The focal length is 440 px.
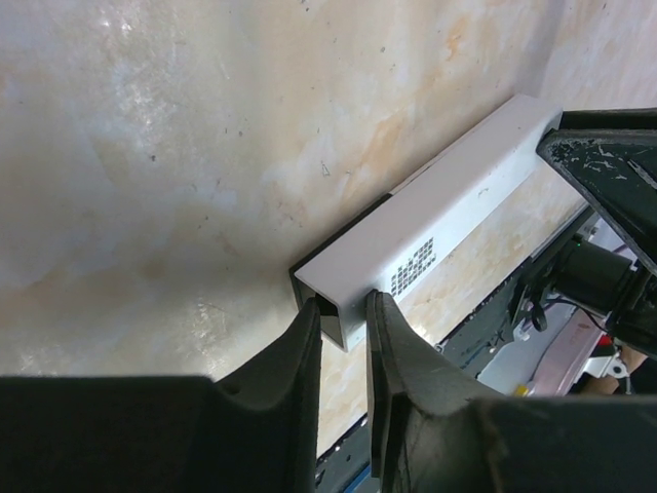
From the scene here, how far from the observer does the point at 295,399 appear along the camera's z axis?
0.252ft

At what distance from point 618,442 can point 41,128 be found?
9.4 centimetres

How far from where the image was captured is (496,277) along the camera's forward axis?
1.128 feet

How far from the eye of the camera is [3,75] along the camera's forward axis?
73mm

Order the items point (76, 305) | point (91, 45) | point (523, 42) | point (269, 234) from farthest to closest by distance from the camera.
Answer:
1. point (523, 42)
2. point (269, 234)
3. point (76, 305)
4. point (91, 45)

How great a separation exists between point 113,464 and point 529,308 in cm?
45.0

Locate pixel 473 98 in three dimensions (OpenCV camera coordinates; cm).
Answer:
(6.2, -6.4, 18.7)

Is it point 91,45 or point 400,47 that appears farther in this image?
point 400,47

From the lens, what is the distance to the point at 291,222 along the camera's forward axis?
0.139 m

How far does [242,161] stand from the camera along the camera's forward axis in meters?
0.115

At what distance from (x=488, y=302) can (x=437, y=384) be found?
0.960ft

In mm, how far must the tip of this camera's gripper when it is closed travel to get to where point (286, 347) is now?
50

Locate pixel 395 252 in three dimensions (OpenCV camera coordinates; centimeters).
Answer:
(2.3, 0.2, 14.9)

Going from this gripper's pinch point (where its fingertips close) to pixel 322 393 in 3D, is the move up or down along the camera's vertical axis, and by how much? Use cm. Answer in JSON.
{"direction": "down", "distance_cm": 5.1}

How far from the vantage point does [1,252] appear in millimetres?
85

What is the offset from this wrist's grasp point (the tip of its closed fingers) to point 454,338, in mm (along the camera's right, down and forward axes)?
(87, 49, 179)

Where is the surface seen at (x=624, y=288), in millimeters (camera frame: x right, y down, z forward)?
(281, 39, 405)

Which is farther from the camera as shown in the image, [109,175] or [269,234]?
[269,234]

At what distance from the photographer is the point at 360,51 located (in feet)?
0.417

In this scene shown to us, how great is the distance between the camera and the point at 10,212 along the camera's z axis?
0.083 m

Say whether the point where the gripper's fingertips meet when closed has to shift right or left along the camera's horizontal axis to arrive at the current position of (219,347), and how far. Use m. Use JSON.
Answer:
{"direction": "left", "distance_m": 0.042}

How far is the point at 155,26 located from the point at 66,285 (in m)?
0.056

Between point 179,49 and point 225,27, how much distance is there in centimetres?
1.2

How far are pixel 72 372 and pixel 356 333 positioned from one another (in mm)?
81

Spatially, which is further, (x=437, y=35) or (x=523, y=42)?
(x=523, y=42)

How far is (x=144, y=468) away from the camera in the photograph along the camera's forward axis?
3.0 cm

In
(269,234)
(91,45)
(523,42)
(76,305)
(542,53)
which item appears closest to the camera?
(91,45)
